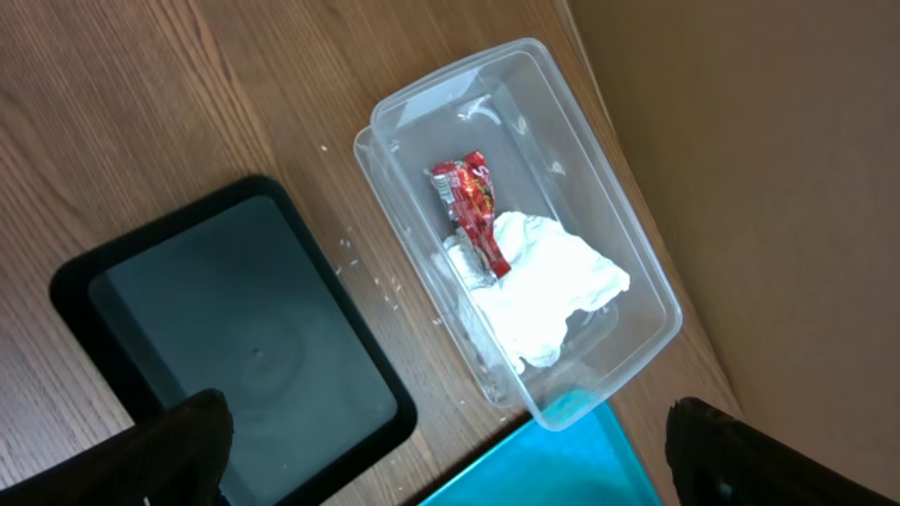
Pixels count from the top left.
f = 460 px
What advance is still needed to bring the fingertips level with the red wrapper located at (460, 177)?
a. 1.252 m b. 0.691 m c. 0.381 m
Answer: c.
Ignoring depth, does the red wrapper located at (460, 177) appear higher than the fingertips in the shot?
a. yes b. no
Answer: a.
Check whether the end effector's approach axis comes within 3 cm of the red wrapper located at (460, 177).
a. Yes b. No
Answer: b.
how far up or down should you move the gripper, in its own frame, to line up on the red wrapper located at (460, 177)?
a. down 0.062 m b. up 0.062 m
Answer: a.
